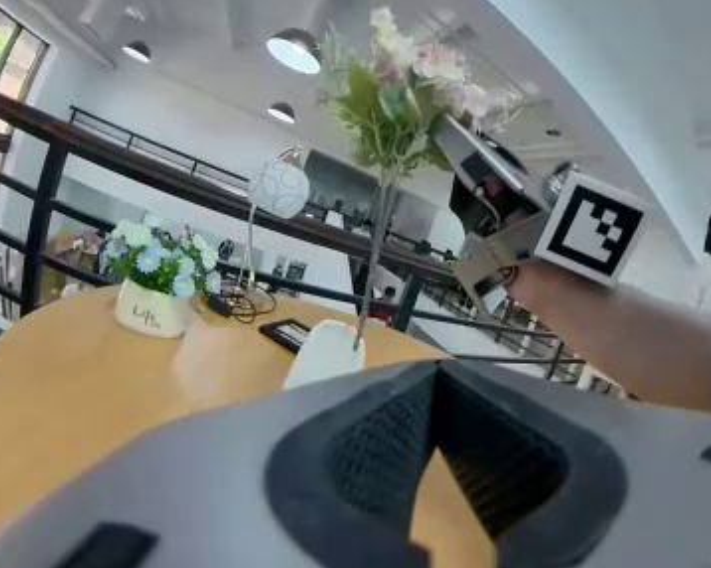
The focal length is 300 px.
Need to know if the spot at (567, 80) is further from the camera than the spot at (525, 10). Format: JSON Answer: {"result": true}
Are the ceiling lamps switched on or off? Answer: The ceiling lamps are switched on.
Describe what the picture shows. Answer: A gripper's camera looks over a round wooden table with a pot of blue and white flowers, a lamp and a white vase, while a hand and a device with a black-and-white square marker are near a tall stem of pale flowers.
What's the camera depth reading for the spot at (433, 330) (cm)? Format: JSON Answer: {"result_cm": 392}
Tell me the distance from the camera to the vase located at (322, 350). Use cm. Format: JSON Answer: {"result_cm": 26}
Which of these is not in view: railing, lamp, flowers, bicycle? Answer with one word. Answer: Bicycle
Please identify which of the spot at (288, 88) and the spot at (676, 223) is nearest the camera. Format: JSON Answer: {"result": "spot at (676, 223)"}
